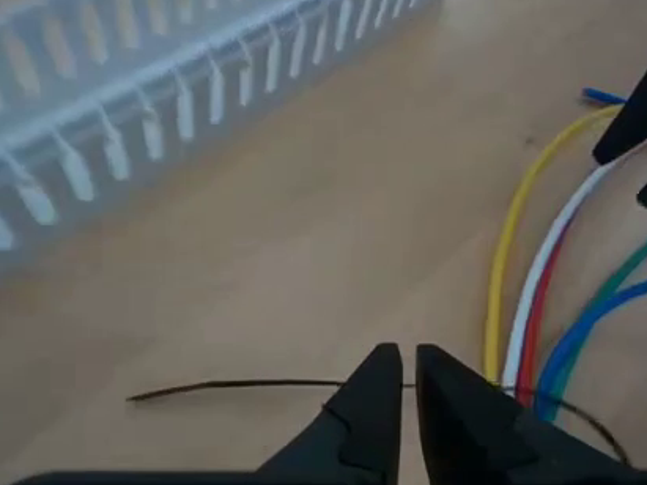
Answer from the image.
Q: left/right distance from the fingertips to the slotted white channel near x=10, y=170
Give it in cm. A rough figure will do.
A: About 11 cm to the left.
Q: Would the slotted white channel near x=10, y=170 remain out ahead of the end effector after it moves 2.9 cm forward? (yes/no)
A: Yes
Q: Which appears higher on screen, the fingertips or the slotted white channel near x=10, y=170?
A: In the photo, the slotted white channel near x=10, y=170 appears higher than the fingertips.
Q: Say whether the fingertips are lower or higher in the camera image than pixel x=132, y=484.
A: The fingertips are higher in the camera image.
